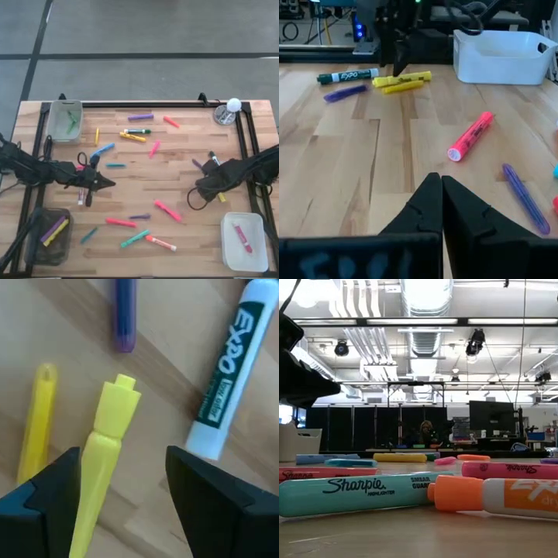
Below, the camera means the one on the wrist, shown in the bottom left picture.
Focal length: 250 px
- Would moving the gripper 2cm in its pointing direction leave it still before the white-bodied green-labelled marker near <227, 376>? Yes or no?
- yes
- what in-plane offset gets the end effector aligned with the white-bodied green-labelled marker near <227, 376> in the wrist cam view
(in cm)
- 5.6cm right, 2.8cm up
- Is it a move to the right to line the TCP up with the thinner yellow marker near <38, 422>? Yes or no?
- no
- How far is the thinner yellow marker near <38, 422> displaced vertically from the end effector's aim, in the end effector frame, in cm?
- 0.9cm up
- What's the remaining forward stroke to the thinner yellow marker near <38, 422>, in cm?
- 1.9cm
